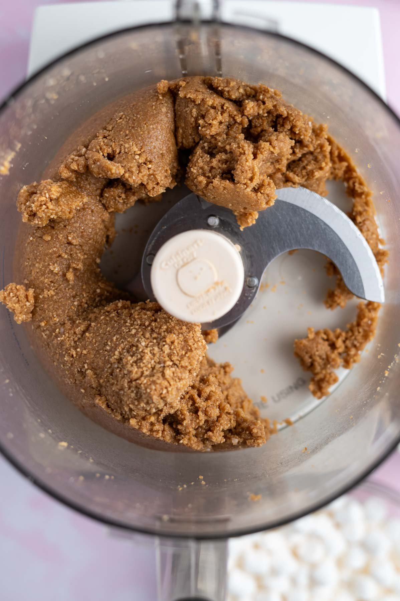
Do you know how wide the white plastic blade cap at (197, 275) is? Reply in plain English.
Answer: My estimate is 4.1 centimetres.
